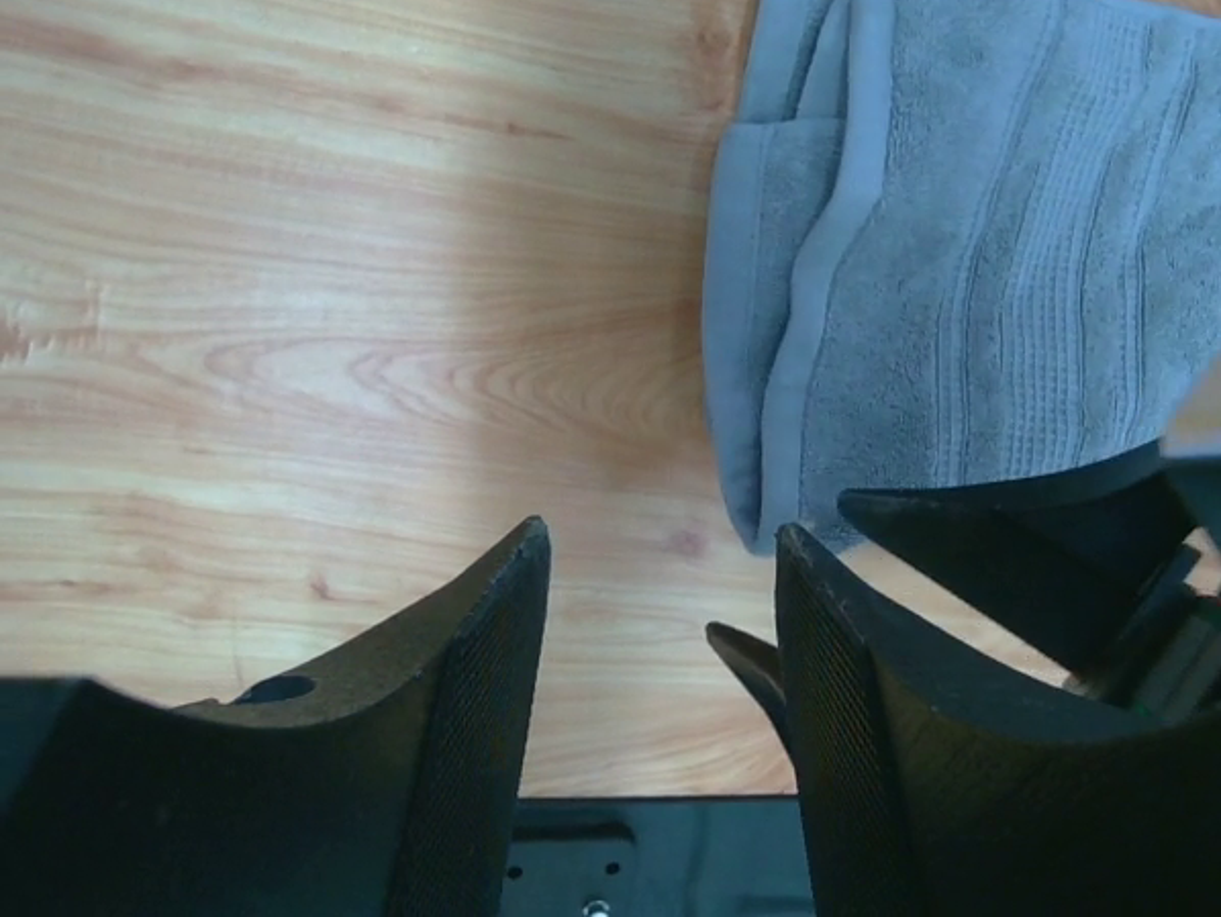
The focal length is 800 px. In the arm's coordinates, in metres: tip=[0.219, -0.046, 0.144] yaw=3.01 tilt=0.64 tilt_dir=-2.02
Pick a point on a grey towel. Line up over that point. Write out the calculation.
Grey towel: pixel (1009, 186)
Where the gripper would land: (574, 393)
Offset right in the picture ≈ 0.154 m
Offset up in the picture ≈ 0.071 m
Picture right, in the arm's axes = (cos(yaw), sin(yaw)) = (cos(3.01), sin(3.01)) = (-0.991, 0.131)
Picture up, in the arm's axes = (-sin(yaw), cos(yaw)) = (-0.131, -0.991)
Move = offset right × picture right + offset up × picture up = 0.154 × (-0.991, 0.131) + 0.071 × (-0.131, -0.991) = (-0.162, -0.050) m
New position = tip + move = (0.219, -0.046) + (-0.162, -0.050) = (0.057, -0.096) m
Distance to move = √((-0.162)² + (-0.050)²) = 0.170 m
Lined up already (within 0.02 m)? 0.170 ≥ 0.02, so no
